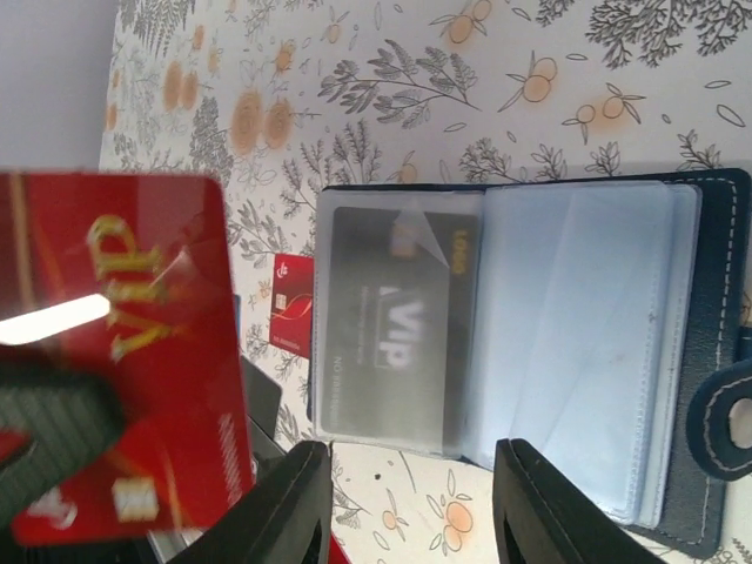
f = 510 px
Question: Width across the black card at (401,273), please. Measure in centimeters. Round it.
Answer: 5 cm.

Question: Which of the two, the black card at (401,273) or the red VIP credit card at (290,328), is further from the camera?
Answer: The red VIP credit card.

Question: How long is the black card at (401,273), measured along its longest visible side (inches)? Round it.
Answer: 3 in.

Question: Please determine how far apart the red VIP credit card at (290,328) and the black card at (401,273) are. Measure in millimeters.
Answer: 121 mm.

